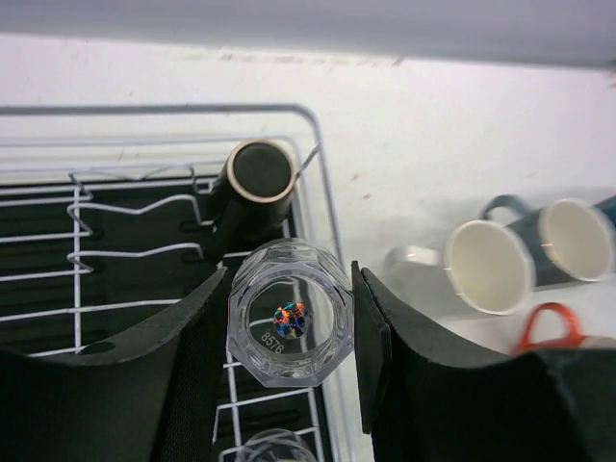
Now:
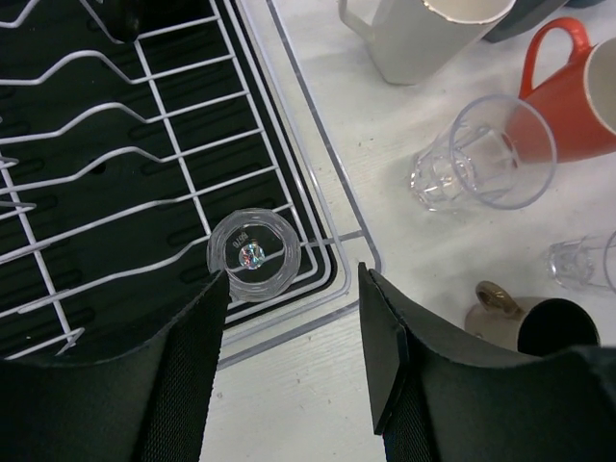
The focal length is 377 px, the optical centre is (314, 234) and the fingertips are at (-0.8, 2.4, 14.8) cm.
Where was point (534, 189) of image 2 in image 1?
out of view
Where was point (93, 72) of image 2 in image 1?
[175, 266]
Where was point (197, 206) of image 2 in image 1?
[234, 417]
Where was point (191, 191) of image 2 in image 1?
[232, 400]
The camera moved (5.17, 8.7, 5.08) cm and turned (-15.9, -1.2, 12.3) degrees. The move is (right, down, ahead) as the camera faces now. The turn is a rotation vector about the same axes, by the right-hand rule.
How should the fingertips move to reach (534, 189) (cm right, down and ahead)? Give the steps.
In image 1: out of view, so can't triangulate
Depth by eye ≈ 27.3 cm
Right of the camera ≈ 16.2 cm
Down from the camera ≈ -3.3 cm
Offset = (right, down, depth) − fingertips = (16.2, -3.3, 27.3) − (-0.8, 2.4, 14.8) = (17.0, -5.7, 12.5) cm
Would closing now pinch that exact spot? no
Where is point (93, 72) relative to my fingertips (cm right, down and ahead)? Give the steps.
In image 1: (175, 266)
Lens distortion: small
Without the rotation = (175, 266) rotated by (15.9, 1.2, -12.3) degrees = (182, 190)
Parallax in y = 190 − 72 = 118 px
Pixels from centre = 190 − 234 = -44 px
Depth = (focal length × move down − pixels from centre × move ahead) / parallax = (377 × 8.7 − (-44) × 5.08) / 118 = (3279.9 − (-223.52)) / 118 = 3503.42 / 118 = 29.7 cm
Right of the camera ≈ -17.6 cm
Down from the camera ≈ -12.9 cm
Offset = (right, down, depth) − fingertips = (-17.6, -12.9, 29.7) − (-0.8, 2.4, 14.8) = (-16.8, -15.3, 14.9) cm
Would closing now pinch that exact spot? no
